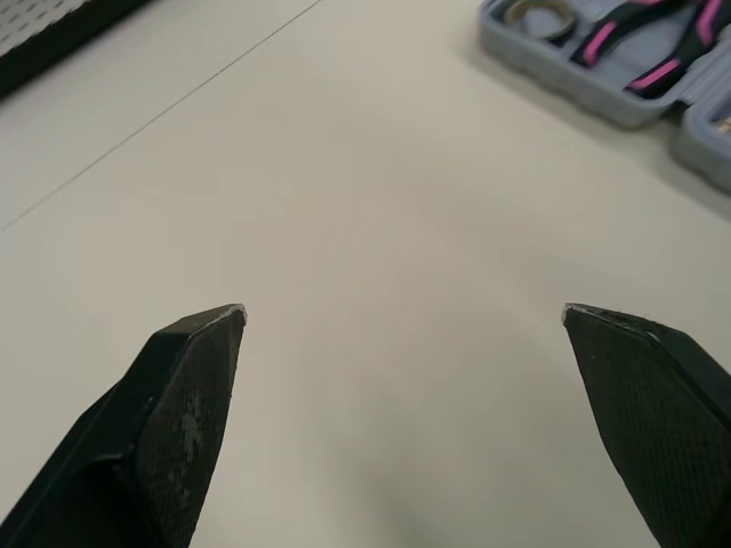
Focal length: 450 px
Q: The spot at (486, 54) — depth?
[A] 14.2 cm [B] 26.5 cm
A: [B] 26.5 cm
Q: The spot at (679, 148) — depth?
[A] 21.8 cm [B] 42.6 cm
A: [A] 21.8 cm
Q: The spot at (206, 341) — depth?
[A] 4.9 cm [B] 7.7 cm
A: [B] 7.7 cm
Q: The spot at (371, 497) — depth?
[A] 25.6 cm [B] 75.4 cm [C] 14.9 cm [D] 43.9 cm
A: [C] 14.9 cm
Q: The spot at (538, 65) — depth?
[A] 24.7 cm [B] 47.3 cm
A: [A] 24.7 cm
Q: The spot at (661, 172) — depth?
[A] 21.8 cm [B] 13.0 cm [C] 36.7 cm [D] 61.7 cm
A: [A] 21.8 cm
